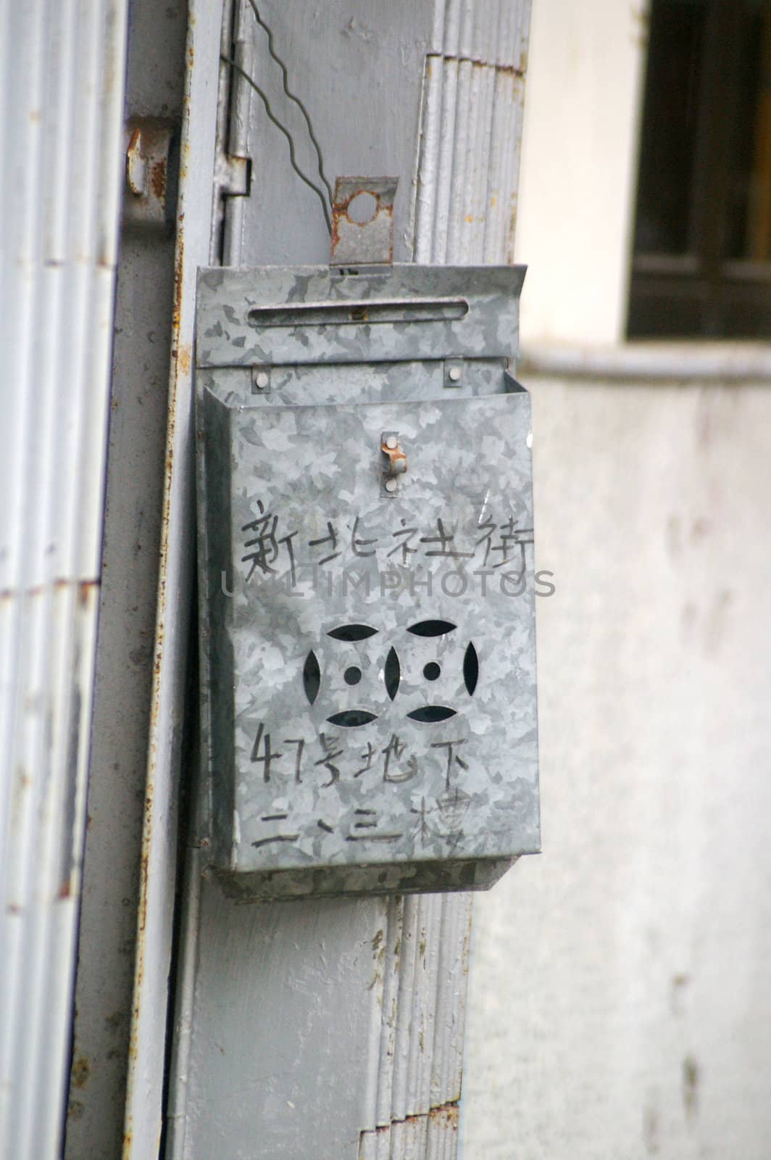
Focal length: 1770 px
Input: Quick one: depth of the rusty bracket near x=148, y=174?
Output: About 934 millimetres from the camera.
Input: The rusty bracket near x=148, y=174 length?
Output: I'd guess 55 millimetres.
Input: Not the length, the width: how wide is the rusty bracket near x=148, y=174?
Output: The rusty bracket near x=148, y=174: about 26 millimetres.
